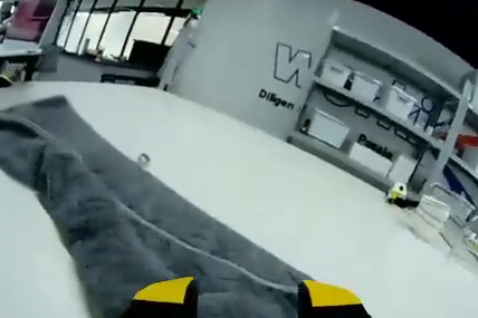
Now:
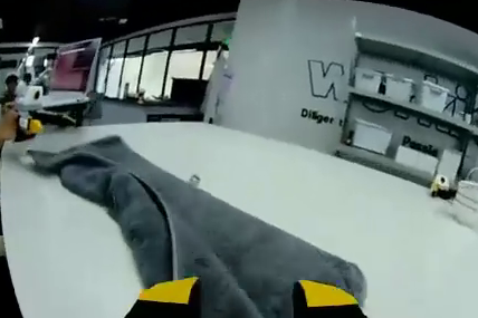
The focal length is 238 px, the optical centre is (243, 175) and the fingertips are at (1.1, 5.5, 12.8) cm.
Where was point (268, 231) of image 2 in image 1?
[227, 236]
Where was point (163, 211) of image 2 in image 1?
[106, 200]
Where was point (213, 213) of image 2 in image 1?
[165, 207]
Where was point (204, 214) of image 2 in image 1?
[154, 208]
